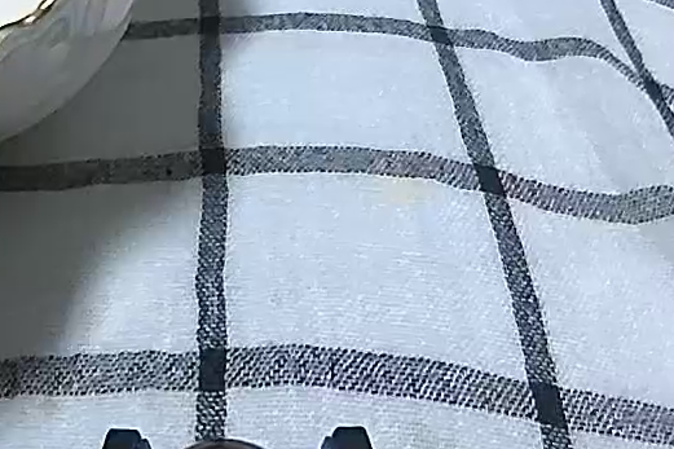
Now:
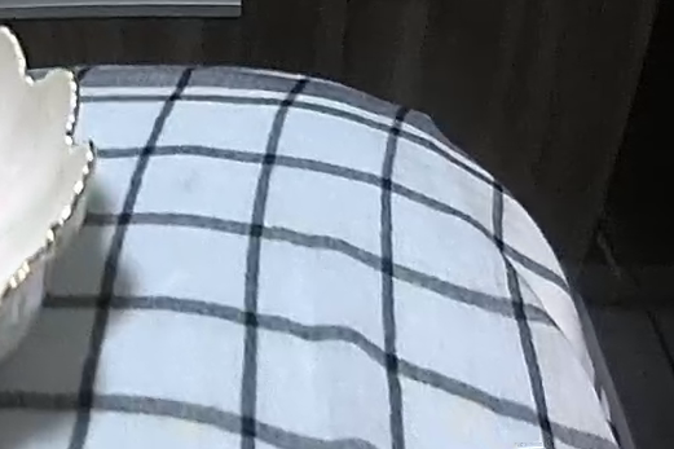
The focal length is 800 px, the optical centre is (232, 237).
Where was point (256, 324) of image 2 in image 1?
[450, 40]
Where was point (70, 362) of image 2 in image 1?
[176, 109]
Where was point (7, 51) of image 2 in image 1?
out of view
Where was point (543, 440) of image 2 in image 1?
out of view
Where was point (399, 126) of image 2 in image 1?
out of view
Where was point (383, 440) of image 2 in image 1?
out of view
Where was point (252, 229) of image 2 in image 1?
out of view
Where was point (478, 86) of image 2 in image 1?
out of view
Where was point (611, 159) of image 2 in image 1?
out of view
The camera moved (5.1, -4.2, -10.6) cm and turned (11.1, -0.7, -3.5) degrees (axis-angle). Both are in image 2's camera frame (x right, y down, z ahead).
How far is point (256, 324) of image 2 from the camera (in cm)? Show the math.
Same point in image 1: (450, 40)
Lens distortion: too large to triangulate
Depth by eye ≈ 30.9 cm
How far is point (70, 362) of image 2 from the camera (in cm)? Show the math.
Same point in image 1: (176, 109)
Lens distortion: small
With the camera's turn undone = (176, 109) rotated by (-11.1, 0.7, 3.5) degrees = (190, 262)
Disparity in x = 190 - 70 = 120 px
Pixels from centre = 190 - 232 = -42 px
Depth = (focal length × move right - pixels from centre × move ahead) / disparity = (800 × 5.1 - (-42) × (-10.6)) / 120 = (4080 - 445.2) / 120 = 3634.8 / 120 = 30.3 cm
